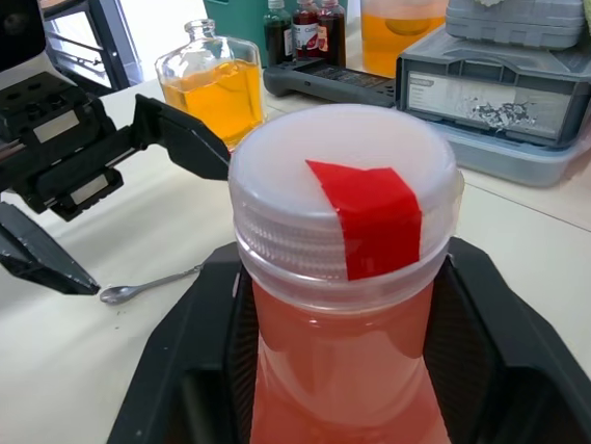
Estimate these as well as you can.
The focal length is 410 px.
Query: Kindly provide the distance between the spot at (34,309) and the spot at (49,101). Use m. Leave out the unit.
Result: 0.184
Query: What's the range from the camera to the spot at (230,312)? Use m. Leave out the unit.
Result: 0.063
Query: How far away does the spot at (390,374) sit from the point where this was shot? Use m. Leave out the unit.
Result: 0.078
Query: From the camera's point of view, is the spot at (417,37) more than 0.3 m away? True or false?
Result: true
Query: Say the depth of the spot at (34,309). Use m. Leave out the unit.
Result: 0.292
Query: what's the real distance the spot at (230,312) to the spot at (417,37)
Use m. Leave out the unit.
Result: 0.547
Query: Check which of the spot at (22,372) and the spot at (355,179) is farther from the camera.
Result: spot at (22,372)
